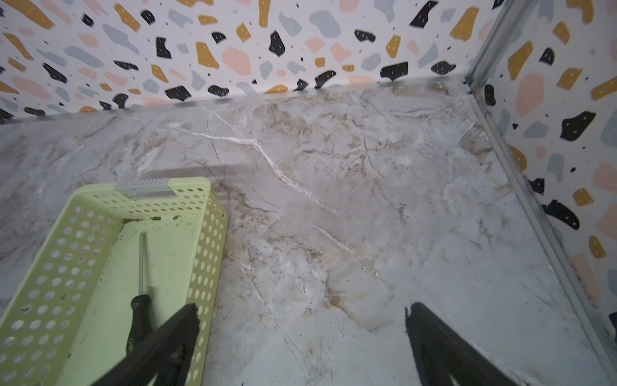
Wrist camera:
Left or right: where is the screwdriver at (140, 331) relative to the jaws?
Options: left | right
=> left
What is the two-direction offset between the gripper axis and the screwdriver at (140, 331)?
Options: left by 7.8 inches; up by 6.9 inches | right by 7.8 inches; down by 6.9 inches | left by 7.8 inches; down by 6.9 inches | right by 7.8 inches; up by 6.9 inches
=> left by 7.8 inches; down by 6.9 inches
